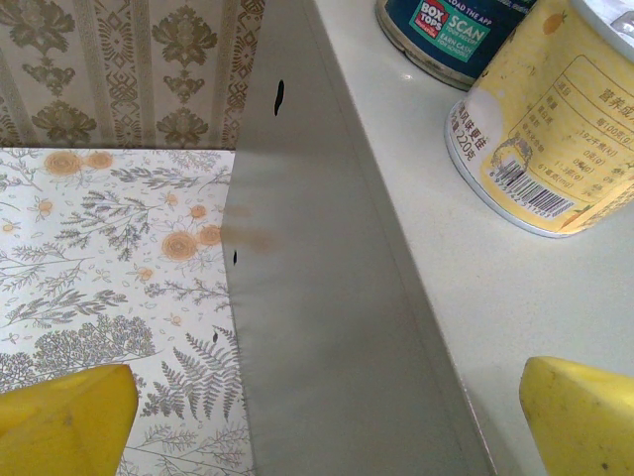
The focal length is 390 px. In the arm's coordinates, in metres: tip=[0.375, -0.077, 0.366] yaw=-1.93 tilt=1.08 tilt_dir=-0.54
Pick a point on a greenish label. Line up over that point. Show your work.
Greenish label: at (441, 24)
Where the gripper would land: (214, 471)
Offset right in the image ~ 0.043 m
Offset up in the image ~ 0.140 m
Image right, in the arm's axes = (cos(yaw), sin(yaw)) = (cos(-1.93), sin(-1.93)) = (-0.352, -0.936)
Image up, in the arm's axes = (-sin(yaw), cos(yaw)) = (0.936, -0.352)
Move = offset right * image right + offset up * image up = 0.043 * (-0.352, -0.936) + 0.140 * (0.936, -0.352) = (0.116, -0.090) m
Target = tip + move = (0.375, -0.077) + (0.116, -0.090) = (0.491, -0.167) m
Distance to move = sqrt(0.116**2 + (-0.090)**2) = 0.147 m
Already lined up (within 0.02 m)? 0.147 >= 0.02, so no
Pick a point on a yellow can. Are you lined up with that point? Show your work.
Yellow can: at (540, 134)
Where the gripper would land: (214, 471)
Offset right in the image ~ 0.062 m
Offset up in the image ~ 0.071 m
Image right, in the arm's axes = (cos(yaw), sin(yaw)) = (cos(-1.93), sin(-1.93)) = (-0.352, -0.936)
Image up, in the arm's axes = (-sin(yaw), cos(yaw)) = (0.936, -0.352)
Move = offset right * image right + offset up * image up = 0.062 * (-0.352, -0.936) + 0.071 * (0.936, -0.352) = (0.045, -0.083) m
Target = tip + move = (0.375, -0.077) + (0.045, -0.083) = (0.420, -0.160) m
Distance to move = sqrt(0.045**2 + (-0.083)**2) = 0.094 m
Lined up (within 0.02 m)? 0.094 >= 0.02, so no
